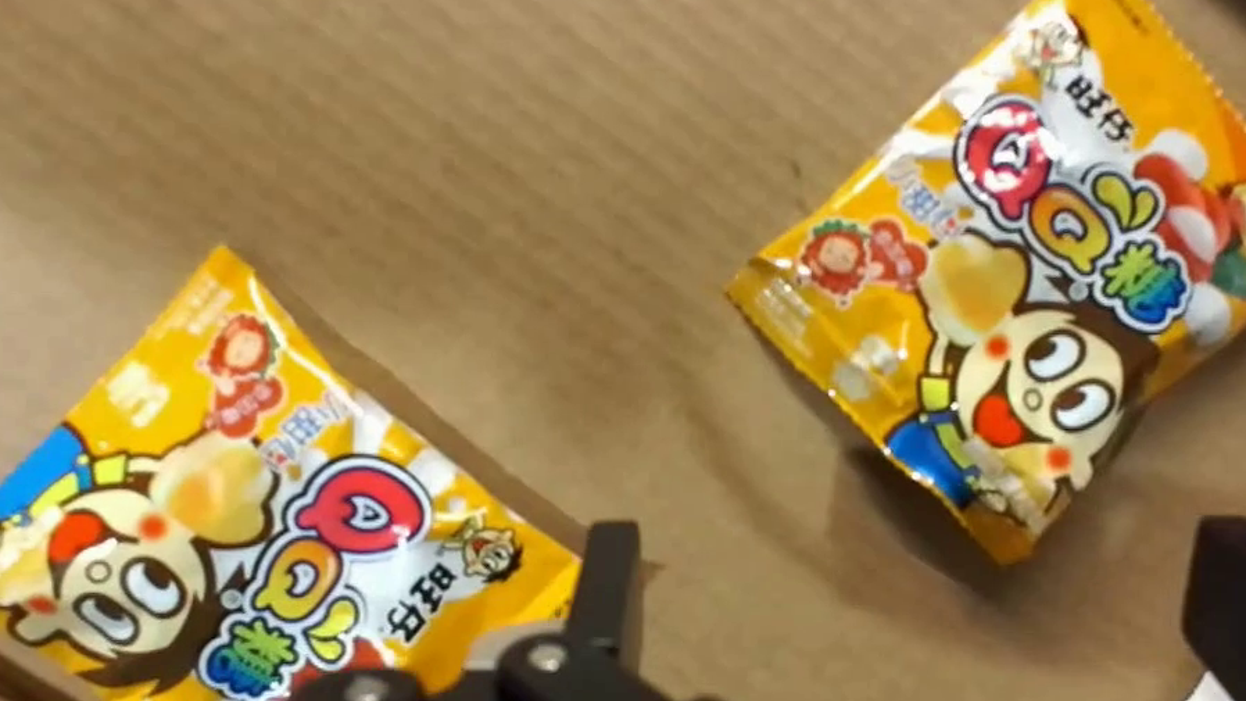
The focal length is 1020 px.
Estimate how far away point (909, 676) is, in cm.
24.4
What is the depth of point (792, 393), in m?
0.235
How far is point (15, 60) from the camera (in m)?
0.214
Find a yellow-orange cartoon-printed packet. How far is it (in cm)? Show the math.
Pixel: (1076, 225)
Edges: (865, 430), (1220, 98)
Apparent size = sqrt((1220 - 865)^2 + (430 - 98)^2) = 486 px
Real size ≈ 11.0 cm
Distance = focal length * real size / apparent size = 1020 * 11.0 / 486 = 23.1 cm
